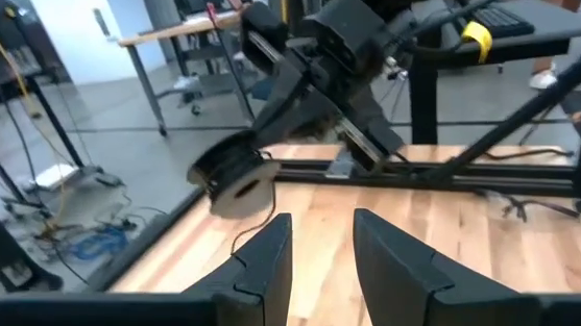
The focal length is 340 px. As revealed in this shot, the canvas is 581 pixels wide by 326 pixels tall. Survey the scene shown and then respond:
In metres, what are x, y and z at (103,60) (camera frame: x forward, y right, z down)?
(5.392, -2.980, -1.631)

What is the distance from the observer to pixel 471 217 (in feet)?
1.91

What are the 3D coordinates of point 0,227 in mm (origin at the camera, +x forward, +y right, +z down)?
(1630, -1420, 317)

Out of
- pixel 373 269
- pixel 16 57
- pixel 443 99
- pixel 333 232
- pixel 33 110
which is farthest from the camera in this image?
pixel 443 99

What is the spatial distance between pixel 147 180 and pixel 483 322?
115.07 inches

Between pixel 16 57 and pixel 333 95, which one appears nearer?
pixel 333 95

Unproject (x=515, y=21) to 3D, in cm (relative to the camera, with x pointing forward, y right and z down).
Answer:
(89.9, 60.0, -37.8)

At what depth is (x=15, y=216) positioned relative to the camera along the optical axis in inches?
104.15

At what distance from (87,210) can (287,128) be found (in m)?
2.69

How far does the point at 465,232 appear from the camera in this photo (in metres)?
0.55

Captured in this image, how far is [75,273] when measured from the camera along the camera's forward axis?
1.88 meters

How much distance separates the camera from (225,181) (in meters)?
0.27

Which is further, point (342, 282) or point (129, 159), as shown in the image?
point (129, 159)

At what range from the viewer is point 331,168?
0.78 metres

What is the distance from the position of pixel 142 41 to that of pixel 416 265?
3.42 metres

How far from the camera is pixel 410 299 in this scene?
0.07 meters

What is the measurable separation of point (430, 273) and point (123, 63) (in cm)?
621.9

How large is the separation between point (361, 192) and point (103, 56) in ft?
19.26

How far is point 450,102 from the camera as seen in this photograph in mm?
2836

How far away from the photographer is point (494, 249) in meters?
0.51

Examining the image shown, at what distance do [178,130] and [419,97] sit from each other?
3.04 m

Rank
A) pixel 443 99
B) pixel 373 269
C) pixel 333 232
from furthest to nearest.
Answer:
pixel 443 99
pixel 333 232
pixel 373 269

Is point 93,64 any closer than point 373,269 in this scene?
No
